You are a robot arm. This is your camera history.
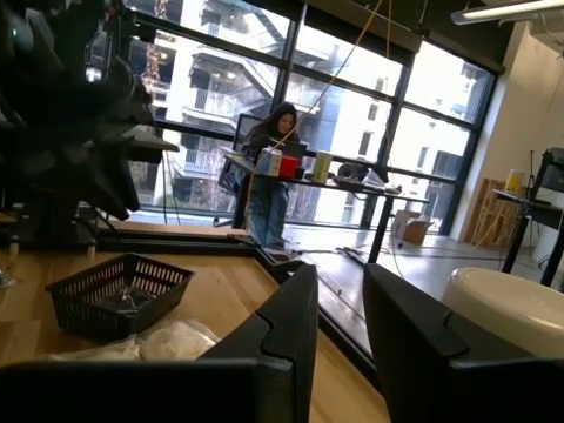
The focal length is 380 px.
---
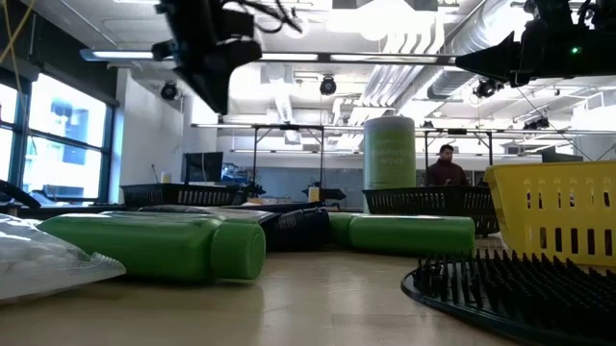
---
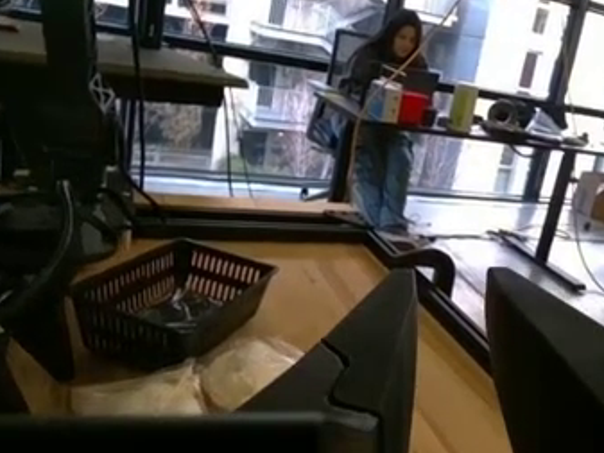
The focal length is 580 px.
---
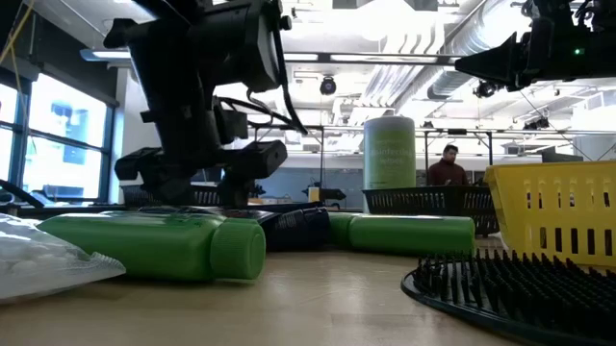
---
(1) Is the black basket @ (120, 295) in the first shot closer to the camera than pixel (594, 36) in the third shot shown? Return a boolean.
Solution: true
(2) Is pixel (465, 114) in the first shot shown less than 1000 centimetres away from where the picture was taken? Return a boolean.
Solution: true
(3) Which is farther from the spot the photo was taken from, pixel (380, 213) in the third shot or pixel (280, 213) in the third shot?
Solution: pixel (380, 213) in the third shot
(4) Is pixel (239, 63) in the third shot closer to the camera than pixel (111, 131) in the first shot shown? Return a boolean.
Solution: false
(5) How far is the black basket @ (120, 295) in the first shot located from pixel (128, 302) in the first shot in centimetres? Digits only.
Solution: 2
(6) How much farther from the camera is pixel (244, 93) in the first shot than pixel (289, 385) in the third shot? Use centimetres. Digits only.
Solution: 348
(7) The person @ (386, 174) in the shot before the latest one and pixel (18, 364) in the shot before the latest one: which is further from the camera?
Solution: person @ (386, 174) in the shot before the latest one
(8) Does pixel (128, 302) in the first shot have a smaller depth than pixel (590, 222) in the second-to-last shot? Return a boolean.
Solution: true
